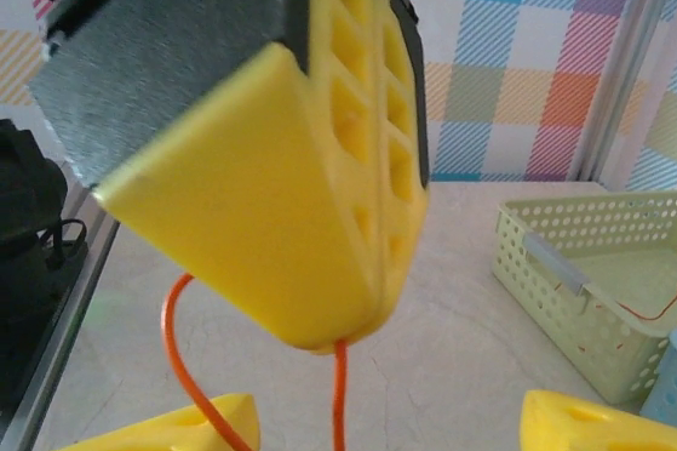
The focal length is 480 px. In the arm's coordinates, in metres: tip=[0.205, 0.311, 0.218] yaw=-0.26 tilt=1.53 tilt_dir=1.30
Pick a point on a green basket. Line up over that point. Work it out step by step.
Green basket: at (581, 297)
Spot straight below the gripper: (389, 417)
Error right in the image ≈ 0.178 m
Error up in the image ≈ 0.246 m
Image right, in the arm's axes = (cos(yaw), sin(yaw)) = (cos(-0.26), sin(-0.26)) = (0.966, -0.257)
Image up, in the arm's axes = (-sin(yaw), cos(yaw)) = (0.257, 0.966)
Move = error right × image right + error up × image up = 0.178 × (0.966, -0.257) + 0.246 × (0.257, 0.966) = (0.235, 0.192) m
New position = tip + move = (0.205, 0.311) + (0.235, 0.192) = (0.440, 0.503) m
Length of the move = √(0.235² + 0.192²) = 0.303 m
Lined up before moving (within 0.02 m)? 0.303 ≥ 0.02, so no
